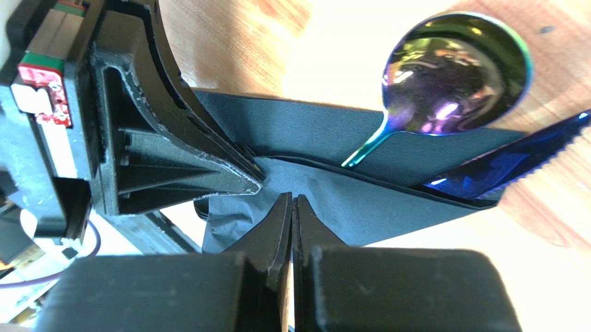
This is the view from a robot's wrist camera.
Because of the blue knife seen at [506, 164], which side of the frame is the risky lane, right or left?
right

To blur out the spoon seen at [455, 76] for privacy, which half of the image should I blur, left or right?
right

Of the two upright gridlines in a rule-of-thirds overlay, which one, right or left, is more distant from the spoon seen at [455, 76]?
left

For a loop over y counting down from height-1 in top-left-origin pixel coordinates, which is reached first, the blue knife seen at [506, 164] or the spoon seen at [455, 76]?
the blue knife

